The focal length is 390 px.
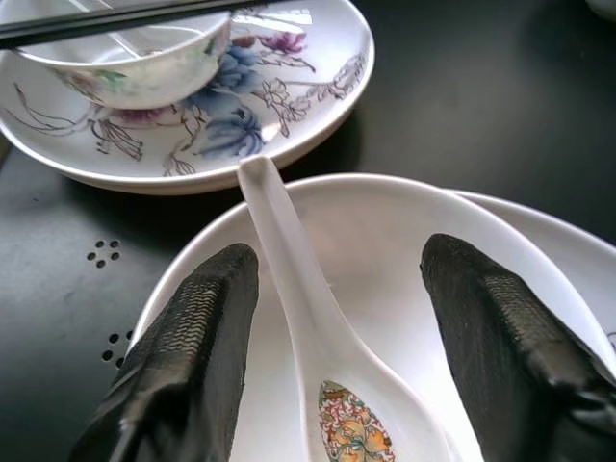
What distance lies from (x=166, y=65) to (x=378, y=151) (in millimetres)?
118

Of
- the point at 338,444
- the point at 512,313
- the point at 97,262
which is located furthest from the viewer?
the point at 97,262

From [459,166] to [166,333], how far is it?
19.3cm

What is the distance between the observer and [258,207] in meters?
0.127

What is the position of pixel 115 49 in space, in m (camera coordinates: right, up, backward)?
(-0.114, 0.105, -0.231)

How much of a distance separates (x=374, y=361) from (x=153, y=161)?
148 millimetres

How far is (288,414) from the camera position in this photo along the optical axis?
14.2 cm

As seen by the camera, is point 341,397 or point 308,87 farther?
point 308,87

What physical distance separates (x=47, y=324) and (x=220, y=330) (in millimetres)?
138

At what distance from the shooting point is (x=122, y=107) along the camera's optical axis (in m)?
0.205

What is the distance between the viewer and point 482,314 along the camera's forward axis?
0.229 feet

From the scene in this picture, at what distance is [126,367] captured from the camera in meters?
0.060

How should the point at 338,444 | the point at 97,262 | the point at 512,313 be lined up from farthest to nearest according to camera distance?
the point at 97,262 → the point at 338,444 → the point at 512,313

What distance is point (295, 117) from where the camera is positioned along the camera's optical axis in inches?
8.71

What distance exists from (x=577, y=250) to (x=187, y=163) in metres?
0.189

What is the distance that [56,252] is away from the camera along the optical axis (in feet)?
0.599

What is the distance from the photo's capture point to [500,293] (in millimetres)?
68

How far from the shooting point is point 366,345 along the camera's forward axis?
6.16 inches

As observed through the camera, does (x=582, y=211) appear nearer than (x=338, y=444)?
No

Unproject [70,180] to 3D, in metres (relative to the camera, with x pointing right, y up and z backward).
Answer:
(-0.124, 0.024, -0.204)

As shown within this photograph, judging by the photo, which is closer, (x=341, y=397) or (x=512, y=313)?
(x=512, y=313)

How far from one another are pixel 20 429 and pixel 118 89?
14.9 cm

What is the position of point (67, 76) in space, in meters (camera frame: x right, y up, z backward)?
(-0.111, 0.069, -0.180)
